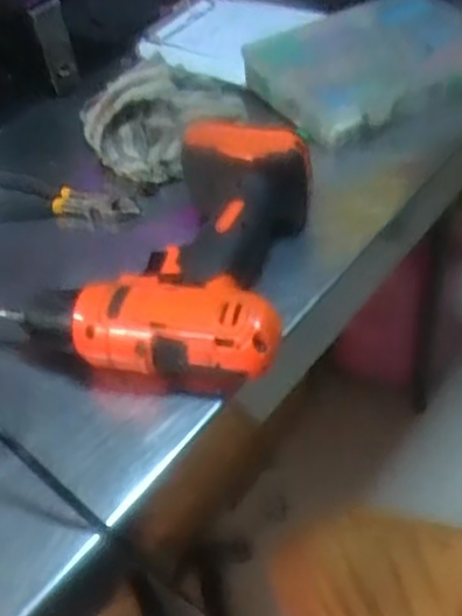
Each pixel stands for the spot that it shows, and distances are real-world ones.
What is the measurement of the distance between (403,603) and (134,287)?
35.0 centimetres

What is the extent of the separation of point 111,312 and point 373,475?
3.167ft

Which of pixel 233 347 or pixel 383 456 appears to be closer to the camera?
pixel 233 347

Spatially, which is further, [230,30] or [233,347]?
[230,30]

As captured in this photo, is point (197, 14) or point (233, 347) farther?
point (197, 14)

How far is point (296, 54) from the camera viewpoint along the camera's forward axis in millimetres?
617

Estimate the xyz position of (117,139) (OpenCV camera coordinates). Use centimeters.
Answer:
(-8.6, -12.8, 58.8)

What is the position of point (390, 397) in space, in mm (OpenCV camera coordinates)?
(279, 157, 1297)

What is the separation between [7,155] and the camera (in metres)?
0.636

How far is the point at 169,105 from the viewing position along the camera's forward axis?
0.598 meters

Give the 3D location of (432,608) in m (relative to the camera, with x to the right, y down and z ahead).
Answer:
(0.157, 0.235, 0.570)

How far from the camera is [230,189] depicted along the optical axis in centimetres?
50.3

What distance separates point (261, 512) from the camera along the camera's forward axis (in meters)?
1.207

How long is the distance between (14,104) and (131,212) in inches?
6.82

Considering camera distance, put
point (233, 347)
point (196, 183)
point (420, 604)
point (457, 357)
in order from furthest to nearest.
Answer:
point (457, 357) → point (420, 604) → point (196, 183) → point (233, 347)

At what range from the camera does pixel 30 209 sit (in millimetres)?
568

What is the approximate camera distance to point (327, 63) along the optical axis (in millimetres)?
607

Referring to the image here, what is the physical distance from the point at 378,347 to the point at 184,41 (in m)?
0.676

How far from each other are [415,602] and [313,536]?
10.5 centimetres

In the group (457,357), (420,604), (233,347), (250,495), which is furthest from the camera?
(457,357)

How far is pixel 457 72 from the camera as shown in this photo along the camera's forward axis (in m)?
0.627

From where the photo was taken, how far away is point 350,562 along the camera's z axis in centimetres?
61.6

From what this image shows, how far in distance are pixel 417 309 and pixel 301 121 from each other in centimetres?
72.0
